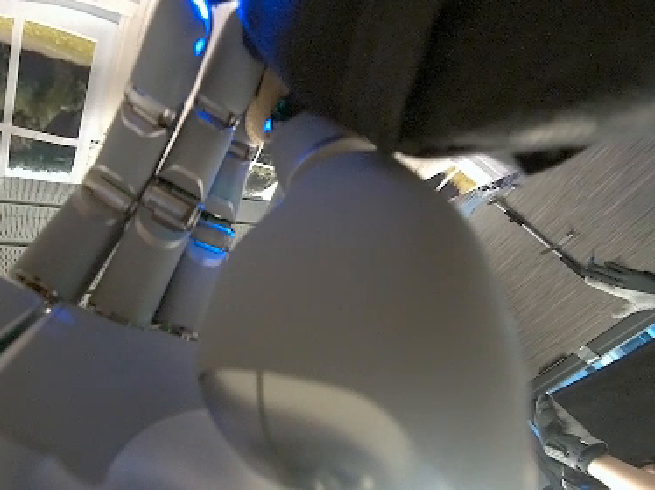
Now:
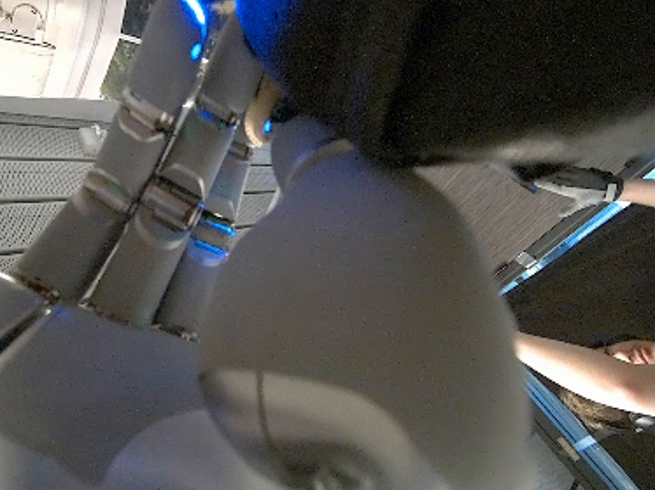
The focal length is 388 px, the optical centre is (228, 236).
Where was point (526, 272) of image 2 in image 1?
[586, 367]
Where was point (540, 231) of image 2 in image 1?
[599, 328]
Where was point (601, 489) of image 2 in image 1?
out of view
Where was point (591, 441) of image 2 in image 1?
out of view
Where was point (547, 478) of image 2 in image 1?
out of view
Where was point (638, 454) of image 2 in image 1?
out of view
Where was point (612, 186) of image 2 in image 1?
out of view
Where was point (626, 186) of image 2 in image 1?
out of view
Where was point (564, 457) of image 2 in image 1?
out of view
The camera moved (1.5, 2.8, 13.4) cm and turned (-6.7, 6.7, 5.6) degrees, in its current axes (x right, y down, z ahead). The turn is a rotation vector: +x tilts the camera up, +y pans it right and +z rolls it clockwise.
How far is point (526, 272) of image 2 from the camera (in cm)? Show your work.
Match in image 1: (586, 367)
Lens distortion: small, but non-square pixels can throw off triangulation
Estimated depth ≈ 166.5 cm
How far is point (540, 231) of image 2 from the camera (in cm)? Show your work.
Match in image 1: (599, 328)
Lens distortion: small, but non-square pixels can throw off triangulation
Estimated depth ≈ 162.8 cm
